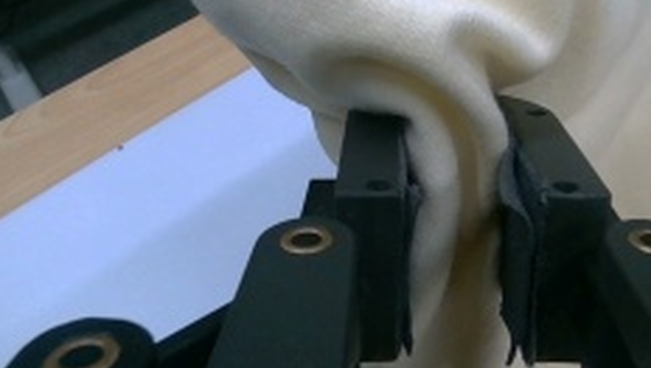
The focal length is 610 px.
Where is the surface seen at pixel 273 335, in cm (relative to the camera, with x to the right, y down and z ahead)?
(-0.5, 1.5, 6.1)

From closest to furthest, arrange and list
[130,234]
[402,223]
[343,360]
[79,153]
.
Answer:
1. [343,360]
2. [402,223]
3. [130,234]
4. [79,153]

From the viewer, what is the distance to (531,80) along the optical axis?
0.339ft

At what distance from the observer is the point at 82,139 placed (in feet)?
1.080

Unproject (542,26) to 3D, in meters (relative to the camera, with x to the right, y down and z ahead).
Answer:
(0.035, -0.025, 0.095)

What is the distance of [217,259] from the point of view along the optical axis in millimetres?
234

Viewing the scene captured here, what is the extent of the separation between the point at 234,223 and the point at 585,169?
7.06 inches

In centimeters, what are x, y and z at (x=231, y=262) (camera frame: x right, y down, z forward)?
(-3.4, 2.9, 23.2)

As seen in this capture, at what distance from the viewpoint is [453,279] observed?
99 millimetres

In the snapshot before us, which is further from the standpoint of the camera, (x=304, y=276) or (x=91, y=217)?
(x=91, y=217)

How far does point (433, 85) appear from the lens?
90 millimetres

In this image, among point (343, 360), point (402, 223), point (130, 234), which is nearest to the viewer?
point (343, 360)

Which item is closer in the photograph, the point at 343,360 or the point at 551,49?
the point at 343,360

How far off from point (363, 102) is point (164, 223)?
0.564 feet

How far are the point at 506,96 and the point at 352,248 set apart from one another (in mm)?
47

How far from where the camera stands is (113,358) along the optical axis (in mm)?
64

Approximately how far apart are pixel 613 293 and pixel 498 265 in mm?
31

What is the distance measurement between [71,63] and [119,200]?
1.474 meters

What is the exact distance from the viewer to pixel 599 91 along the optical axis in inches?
4.36

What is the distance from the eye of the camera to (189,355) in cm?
7.2

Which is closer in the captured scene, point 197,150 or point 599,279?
point 599,279

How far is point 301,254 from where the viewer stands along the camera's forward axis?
0.074 metres

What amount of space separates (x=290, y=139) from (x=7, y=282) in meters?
0.121
